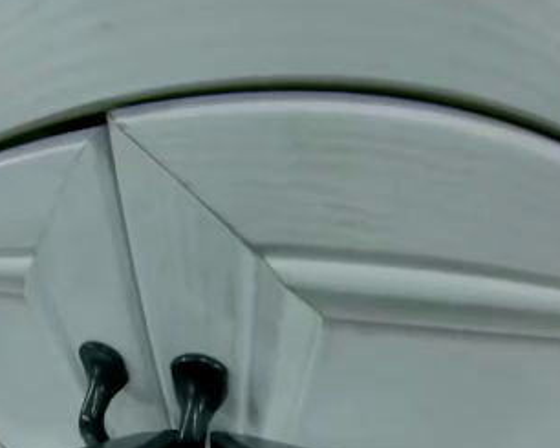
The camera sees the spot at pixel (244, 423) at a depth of 9.5 centimetres.
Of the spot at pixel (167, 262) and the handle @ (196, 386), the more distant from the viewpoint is the handle @ (196, 386).
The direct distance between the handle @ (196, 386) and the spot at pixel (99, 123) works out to 9.1 centimetres.
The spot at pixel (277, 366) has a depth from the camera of 7.4 centimetres.
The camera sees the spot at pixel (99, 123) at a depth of 5.6 centimetres.
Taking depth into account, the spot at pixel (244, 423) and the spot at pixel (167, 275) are 7.8 centimetres apart.
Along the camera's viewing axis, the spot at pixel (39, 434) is 10.6 centimetres out.
